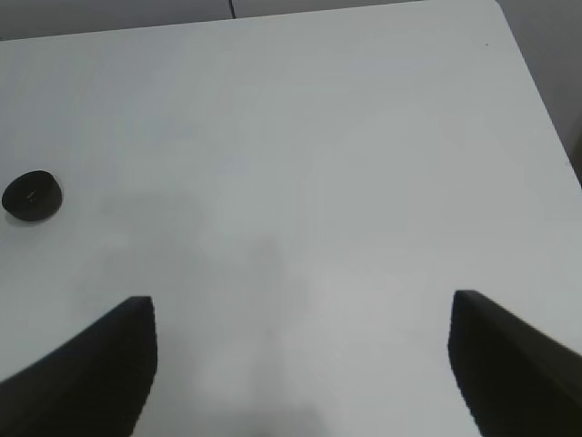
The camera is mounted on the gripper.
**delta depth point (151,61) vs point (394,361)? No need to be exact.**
Something like 209 millimeters.

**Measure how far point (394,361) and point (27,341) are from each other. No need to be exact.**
Best guess: 285 millimeters.

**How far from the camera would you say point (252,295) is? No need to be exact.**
Depth: 372 millimeters.

